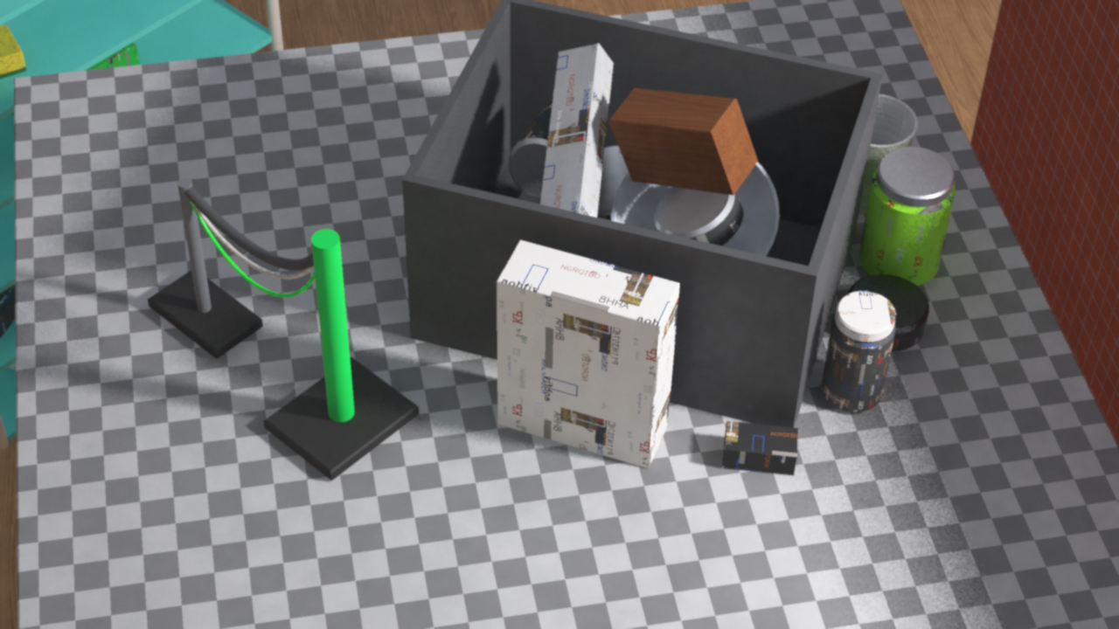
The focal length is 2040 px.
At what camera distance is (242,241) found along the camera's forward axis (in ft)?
6.35

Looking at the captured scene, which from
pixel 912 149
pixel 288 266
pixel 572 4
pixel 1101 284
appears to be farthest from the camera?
pixel 572 4

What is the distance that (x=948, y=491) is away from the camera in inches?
77.10

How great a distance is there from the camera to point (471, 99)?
2.06 meters

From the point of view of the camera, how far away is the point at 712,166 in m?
1.94

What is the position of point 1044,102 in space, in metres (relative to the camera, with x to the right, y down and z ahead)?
(0.587, -0.257, 2.473)

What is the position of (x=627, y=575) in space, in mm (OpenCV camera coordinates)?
(63, 241, 1884)

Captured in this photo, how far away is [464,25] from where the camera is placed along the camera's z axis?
12.418 ft

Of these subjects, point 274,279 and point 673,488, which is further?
point 274,279

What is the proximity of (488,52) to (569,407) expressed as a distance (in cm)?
38.7

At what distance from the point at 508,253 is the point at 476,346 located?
0.480 ft

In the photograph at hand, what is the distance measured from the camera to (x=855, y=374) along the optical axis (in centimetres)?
197.8

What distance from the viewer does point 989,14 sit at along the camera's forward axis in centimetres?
383.6

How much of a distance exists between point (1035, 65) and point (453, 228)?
0.89m

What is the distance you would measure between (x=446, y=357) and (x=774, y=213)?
36.1 centimetres

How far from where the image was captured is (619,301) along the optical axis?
1.84 metres

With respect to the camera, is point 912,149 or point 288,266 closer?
point 288,266
